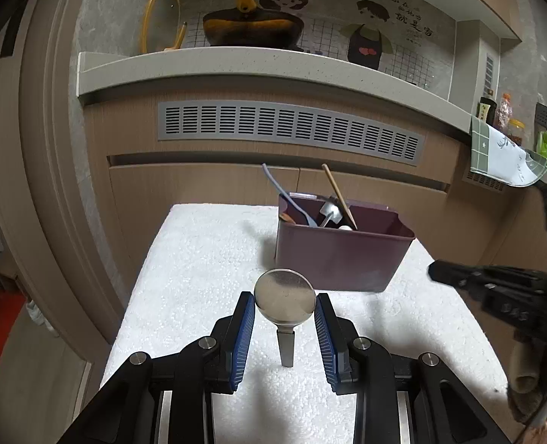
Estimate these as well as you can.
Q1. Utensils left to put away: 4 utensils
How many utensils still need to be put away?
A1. 4 utensils

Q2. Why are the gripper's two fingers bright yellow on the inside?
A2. They aren't yellow; the fingers are black with blue inner faces.

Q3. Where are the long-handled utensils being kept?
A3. In the purple bin

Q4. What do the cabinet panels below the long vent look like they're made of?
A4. They look like wood or a wood-look laminate.

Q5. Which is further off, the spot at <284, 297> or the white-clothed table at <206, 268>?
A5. The white-clothed table

